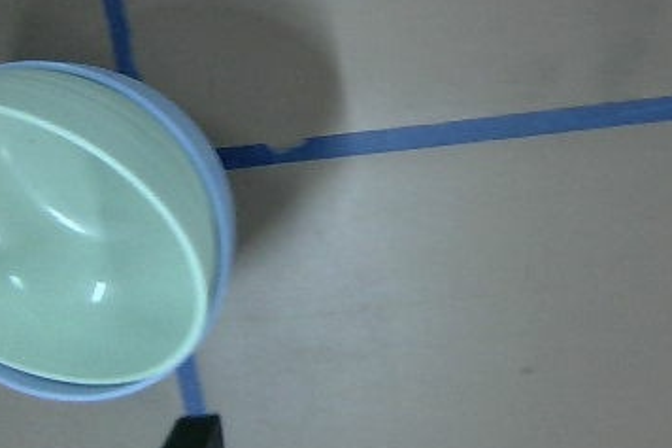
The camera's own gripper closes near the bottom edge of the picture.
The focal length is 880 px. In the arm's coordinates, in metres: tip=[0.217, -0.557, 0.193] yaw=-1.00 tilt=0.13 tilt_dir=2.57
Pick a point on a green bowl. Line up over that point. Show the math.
Green bowl: at (21, 203)
Spot straight below the gripper: (511, 173)
Offset right in the image ~ -0.197 m
Offset up in the image ~ -0.008 m
Image right, in the arm's axes = (cos(yaw), sin(yaw)) = (cos(-1.00), sin(-1.00)) = (0.540, -0.841)
Image up, in the arm's axes = (-sin(yaw), cos(yaw)) = (0.841, 0.540)
Move = offset right * image right + offset up * image up = -0.197 * (0.540, -0.841) + (-0.008) * (0.841, 0.540) = (-0.113, 0.161) m
Target = tip + move = (0.217, -0.557) + (-0.113, 0.161) = (0.104, -0.396) m
Length of the move = sqrt((-0.113)**2 + 0.161**2) = 0.197 m
Already lined up (within 0.02 m)? 0.197 >= 0.02, so no
